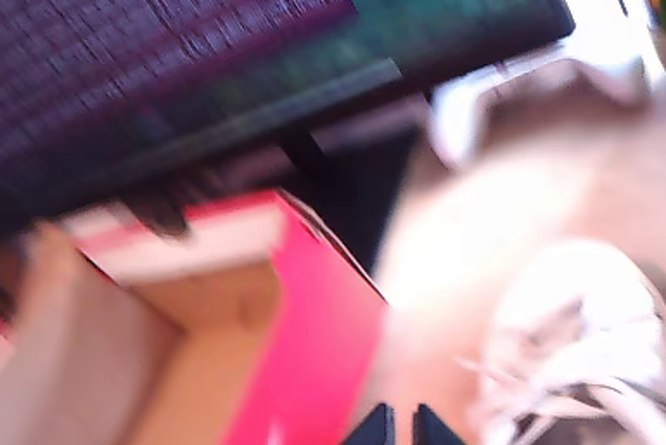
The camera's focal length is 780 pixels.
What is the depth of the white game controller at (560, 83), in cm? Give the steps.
Physical size ≈ 14.9 cm
Edge pixels: (428, 130), (640, 56)
Size in the image = √((640 − 428)² + (130 − 56)²) = 225 px
Depth = focal length × physical size / size in the image = 780 × 14.9 / 225 = 51.7 cm
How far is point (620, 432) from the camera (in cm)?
29.2
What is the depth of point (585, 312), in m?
0.337
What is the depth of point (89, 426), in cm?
55.6
